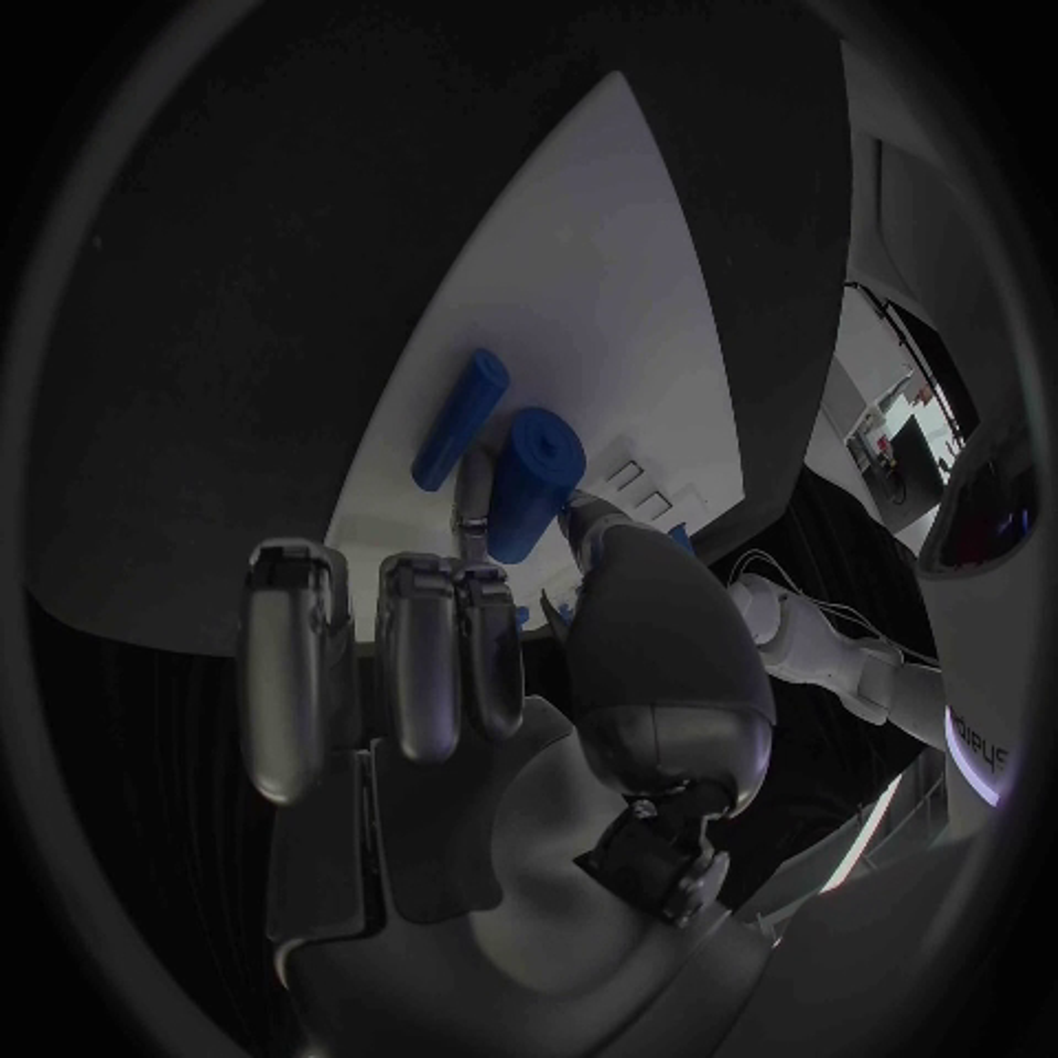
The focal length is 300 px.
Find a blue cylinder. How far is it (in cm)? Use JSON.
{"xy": [483, 380], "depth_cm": 9.0}
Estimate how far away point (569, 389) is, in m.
0.119
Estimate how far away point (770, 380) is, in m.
0.153
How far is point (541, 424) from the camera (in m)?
0.114
